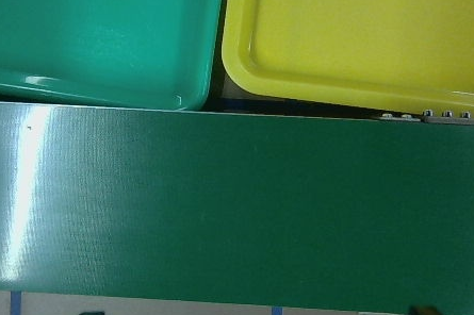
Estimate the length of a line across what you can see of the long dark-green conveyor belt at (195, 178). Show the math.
Actual size ≈ 14.5 cm
Opposite edges: (190, 299), (199, 113)
Size in pixels = √((199 - 190)² + (299 - 113)²) = 186 px
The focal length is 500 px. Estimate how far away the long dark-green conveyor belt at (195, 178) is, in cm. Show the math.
Depth = focal length · actual size / size in pixels = 500 · 14.5 / 186 = 39.0 cm
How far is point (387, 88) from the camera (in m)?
0.424
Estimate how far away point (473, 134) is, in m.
0.370
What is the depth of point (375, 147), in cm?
37.4
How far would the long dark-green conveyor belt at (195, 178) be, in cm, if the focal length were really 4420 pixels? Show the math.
Depth = focal length · actual size / size in pixels = 4420 · 14.5 / 186 = 344.6 cm
